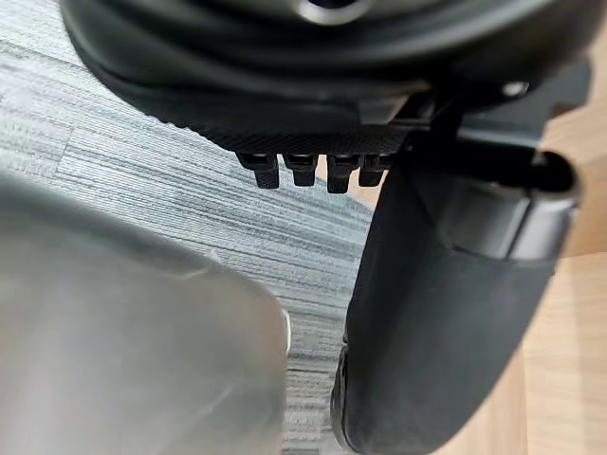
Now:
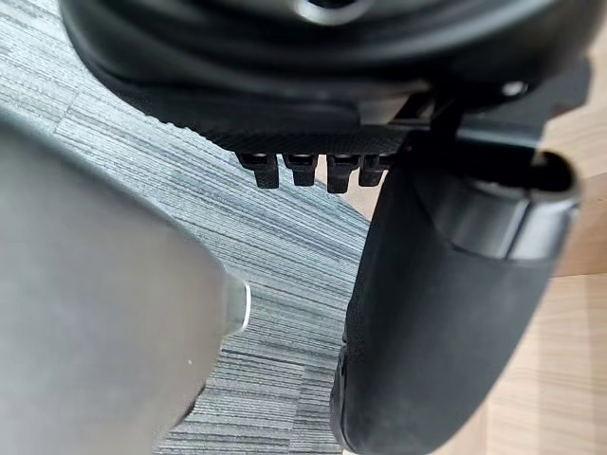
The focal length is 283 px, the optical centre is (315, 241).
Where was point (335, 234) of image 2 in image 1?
[346, 234]
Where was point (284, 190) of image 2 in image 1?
[286, 192]
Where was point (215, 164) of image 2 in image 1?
[217, 179]
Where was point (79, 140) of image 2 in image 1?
[81, 176]
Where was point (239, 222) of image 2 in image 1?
[247, 235]
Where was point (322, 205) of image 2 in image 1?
[330, 205]
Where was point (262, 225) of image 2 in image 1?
[270, 234]
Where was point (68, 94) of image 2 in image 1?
[64, 131]
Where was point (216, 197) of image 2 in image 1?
[221, 213]
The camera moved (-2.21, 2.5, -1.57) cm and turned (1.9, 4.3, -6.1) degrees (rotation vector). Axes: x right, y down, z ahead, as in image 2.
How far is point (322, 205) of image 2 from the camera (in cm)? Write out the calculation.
In image 1: (330, 205)
Lens distortion: small
Corrected for the turn = (330, 205) rotated by (-1.9, -4.3, 6.1) degrees = (312, 215)
Shift in x = 312 - 322 = -10 px
Pixels from centre = 312 - 315 = -3 px
Depth = (focal length × move right - pixels from centre × move ahead) / shift = (283 × (-2.21) - (-3) × (-1.57)) / (-10) = (-625.43 - 4.71) / (-10) = -630.14 / (-10) = 63.0 cm
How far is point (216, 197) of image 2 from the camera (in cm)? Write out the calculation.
In image 1: (221, 213)
Lens distortion: small
Corrected for the turn = (221, 213) rotated by (-1.9, -4.3, 6.1) degrees = (200, 211)
Shift in x = 200 - 216 = -16 px
Pixels from centre = 200 - 315 = -115 px
Depth = (focal length × move right - pixels from centre × move ahead) / shift = (283 × (-2.21) - (-115) × (-1.57)) / (-16) = (-625.43 - 180.55) / (-16) = -805.98 / (-16) = 50.4 cm
